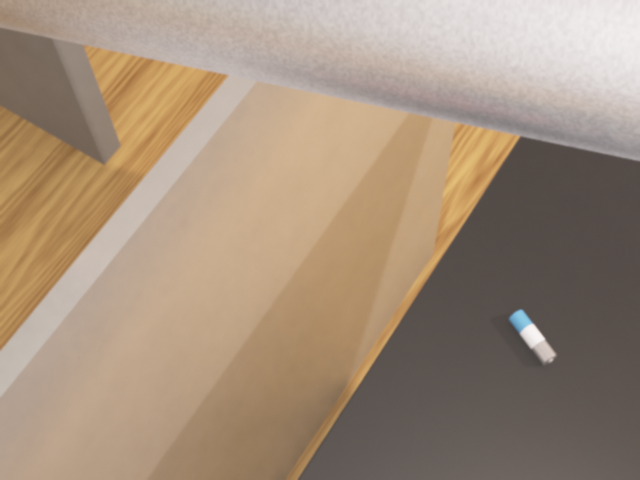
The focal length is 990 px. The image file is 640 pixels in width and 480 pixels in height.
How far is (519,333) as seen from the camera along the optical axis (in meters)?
0.869

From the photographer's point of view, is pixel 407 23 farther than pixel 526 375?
No

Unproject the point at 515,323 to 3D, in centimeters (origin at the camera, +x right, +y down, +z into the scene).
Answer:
(17.1, 7.3, 86.7)

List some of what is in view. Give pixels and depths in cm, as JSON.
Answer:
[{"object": "battery", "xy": [532, 337], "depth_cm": 85.7}]

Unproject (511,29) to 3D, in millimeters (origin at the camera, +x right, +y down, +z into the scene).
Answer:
(50, -54, 257)

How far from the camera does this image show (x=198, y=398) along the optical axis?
0.953 metres

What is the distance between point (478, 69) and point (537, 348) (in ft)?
2.039

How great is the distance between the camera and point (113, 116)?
1861 millimetres

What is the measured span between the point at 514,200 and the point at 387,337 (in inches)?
29.06

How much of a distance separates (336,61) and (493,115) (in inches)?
1.85

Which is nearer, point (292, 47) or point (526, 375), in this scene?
point (292, 47)

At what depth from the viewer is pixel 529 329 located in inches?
33.86

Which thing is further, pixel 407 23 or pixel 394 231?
pixel 394 231

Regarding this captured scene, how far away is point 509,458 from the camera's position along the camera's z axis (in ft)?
2.701

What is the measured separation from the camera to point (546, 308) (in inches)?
34.81

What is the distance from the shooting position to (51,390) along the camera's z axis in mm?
664

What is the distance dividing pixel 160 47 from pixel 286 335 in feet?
2.722

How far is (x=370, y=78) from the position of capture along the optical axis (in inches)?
11.14
